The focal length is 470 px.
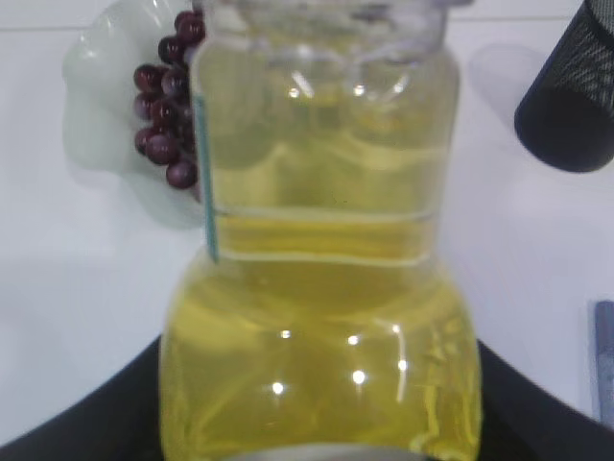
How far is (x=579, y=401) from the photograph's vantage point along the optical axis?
26.7 centimetres

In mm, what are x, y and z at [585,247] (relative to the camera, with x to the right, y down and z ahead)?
(187, 22, 320)

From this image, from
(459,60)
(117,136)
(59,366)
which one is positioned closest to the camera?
(59,366)

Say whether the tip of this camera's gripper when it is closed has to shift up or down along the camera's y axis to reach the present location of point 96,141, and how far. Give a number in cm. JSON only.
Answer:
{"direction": "up", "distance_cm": 7.7}

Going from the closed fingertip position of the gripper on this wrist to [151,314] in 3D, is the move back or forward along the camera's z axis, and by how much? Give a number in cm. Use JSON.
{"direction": "forward", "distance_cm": 15.6}

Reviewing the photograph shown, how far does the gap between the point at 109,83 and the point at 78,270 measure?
0.408 ft

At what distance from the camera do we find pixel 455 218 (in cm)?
32.5

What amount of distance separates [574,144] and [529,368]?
16.6 centimetres

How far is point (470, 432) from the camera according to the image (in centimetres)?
8.0

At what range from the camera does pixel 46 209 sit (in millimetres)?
307

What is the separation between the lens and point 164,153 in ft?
1.012

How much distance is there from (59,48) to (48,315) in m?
0.225

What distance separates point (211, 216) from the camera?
1.030ft

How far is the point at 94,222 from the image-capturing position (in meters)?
0.305

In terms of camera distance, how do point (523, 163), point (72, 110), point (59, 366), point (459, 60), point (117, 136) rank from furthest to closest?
point (459, 60)
point (523, 163)
point (117, 136)
point (72, 110)
point (59, 366)

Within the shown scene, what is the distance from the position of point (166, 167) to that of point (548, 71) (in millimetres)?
270

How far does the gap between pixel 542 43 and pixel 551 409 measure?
1.418ft

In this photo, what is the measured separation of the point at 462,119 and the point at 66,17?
337mm

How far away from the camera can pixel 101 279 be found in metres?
0.285

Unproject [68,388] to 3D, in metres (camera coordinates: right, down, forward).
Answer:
(-0.127, 0.092, 0.253)

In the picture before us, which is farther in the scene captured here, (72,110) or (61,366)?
(72,110)

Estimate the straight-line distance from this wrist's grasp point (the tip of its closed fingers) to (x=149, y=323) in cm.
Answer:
18.2

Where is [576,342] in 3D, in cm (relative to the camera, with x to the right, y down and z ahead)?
(16.0, 7.6, 28.5)

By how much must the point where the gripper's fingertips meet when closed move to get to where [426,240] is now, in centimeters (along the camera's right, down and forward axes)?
(7.7, -1.5, 19.7)

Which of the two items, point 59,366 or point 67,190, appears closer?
point 59,366

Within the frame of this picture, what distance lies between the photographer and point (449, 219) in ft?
1.064

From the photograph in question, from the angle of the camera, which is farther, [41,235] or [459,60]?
[459,60]
